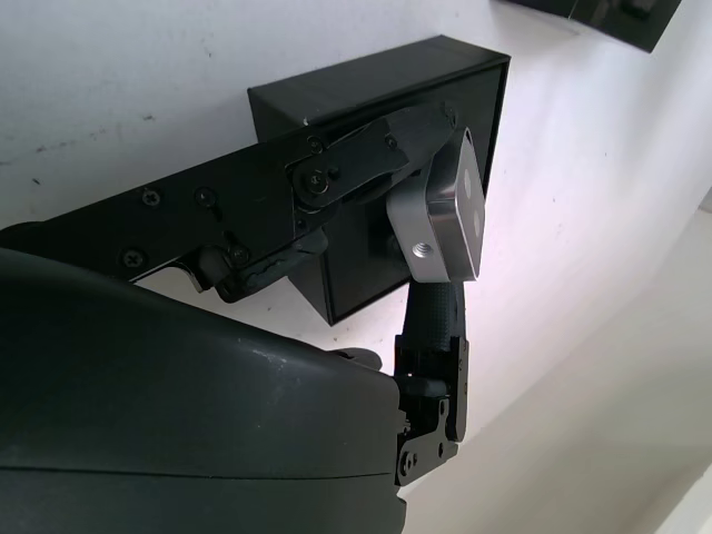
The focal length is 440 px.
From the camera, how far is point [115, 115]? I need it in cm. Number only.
12.4

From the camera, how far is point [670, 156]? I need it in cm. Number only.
48.7

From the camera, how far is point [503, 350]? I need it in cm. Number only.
52.7

